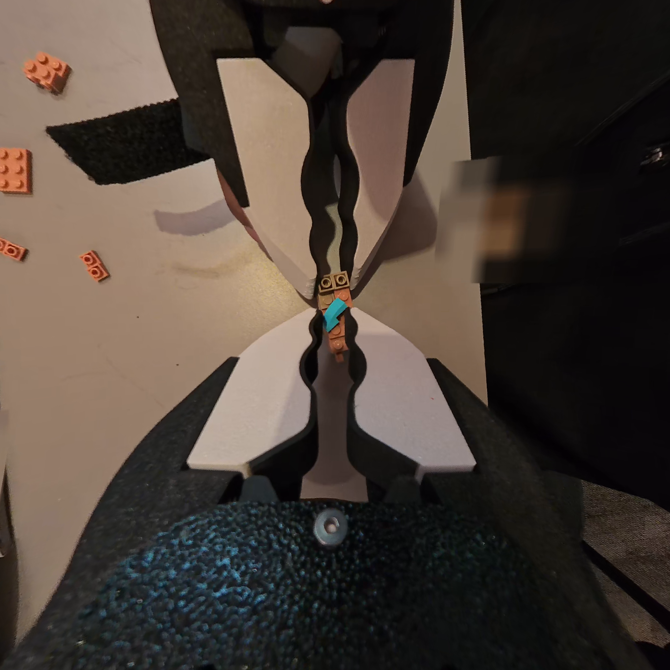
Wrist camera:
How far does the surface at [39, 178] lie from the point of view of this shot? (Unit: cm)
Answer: 16.3 cm.
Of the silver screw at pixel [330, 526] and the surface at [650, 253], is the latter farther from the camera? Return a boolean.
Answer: True
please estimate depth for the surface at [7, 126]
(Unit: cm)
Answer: 16.2 cm.
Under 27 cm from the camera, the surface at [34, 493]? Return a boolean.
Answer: True
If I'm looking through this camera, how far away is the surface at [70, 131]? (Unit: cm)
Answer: 10.7 cm.
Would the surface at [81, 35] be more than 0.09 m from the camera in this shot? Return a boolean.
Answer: True
